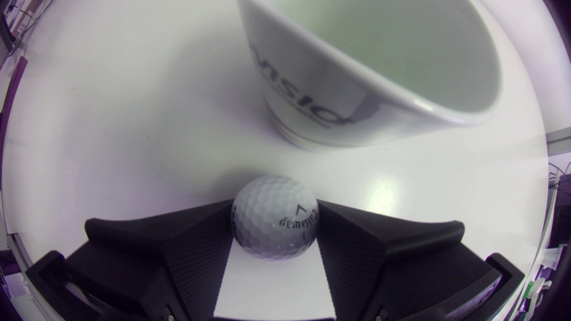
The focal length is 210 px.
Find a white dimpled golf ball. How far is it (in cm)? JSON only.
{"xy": [274, 220], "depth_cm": 10.0}
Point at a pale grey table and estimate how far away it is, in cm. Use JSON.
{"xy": [111, 133], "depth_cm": 12.1}
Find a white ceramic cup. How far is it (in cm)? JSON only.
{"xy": [339, 98], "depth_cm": 3.4}
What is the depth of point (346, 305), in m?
0.07
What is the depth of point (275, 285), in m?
0.11
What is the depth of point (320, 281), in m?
0.11
